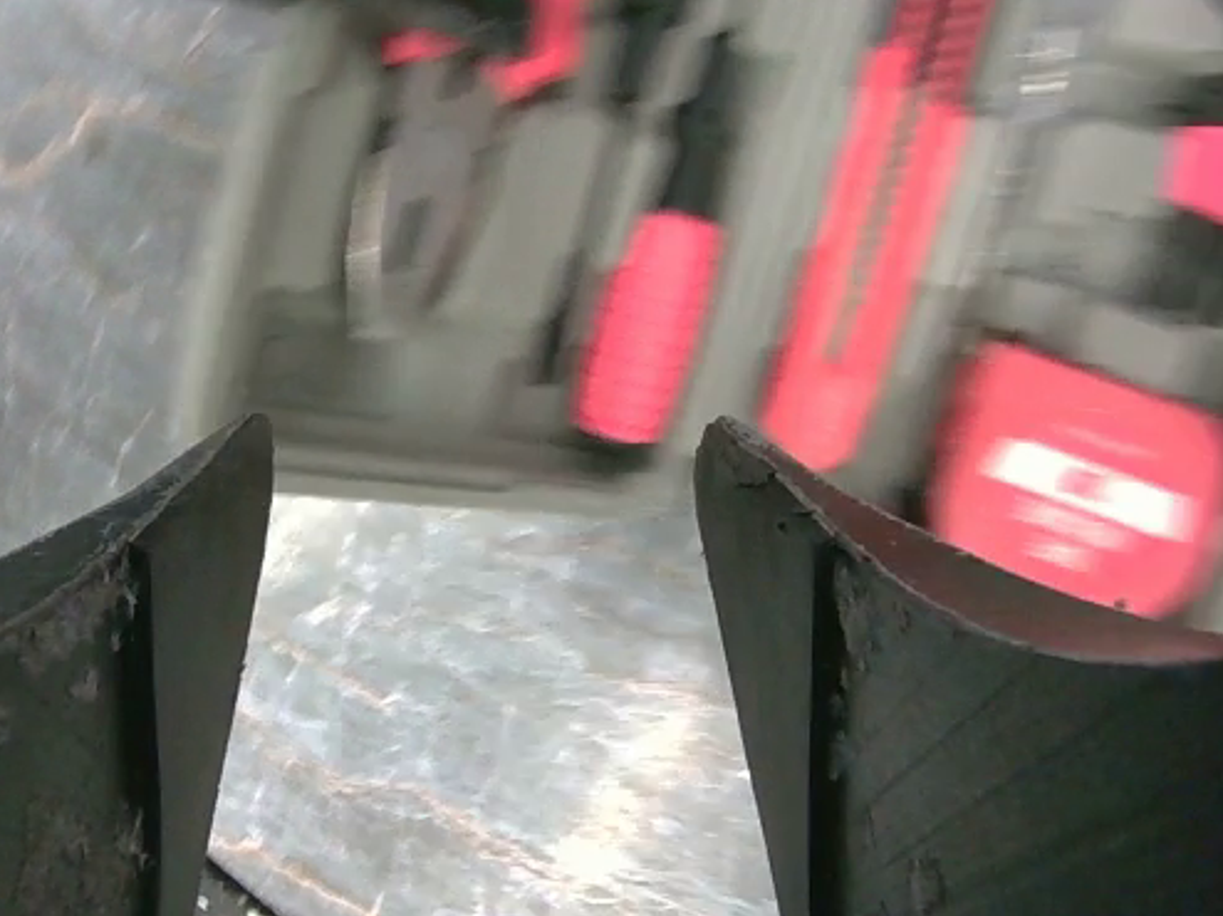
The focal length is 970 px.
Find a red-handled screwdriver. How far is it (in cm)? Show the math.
Location: (652, 313)
Opposite edges: (607, 441), (737, 69)
Size in the image = sqrt((737 - 607)^2 + (441 - 69)^2) = 394 px
Real size: about 8.7 cm
Depth = focal length * real size / size in the image = 970 * 8.7 / 394 = 21.4 cm
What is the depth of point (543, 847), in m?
0.272
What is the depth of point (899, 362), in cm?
23.8
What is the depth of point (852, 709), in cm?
8.7
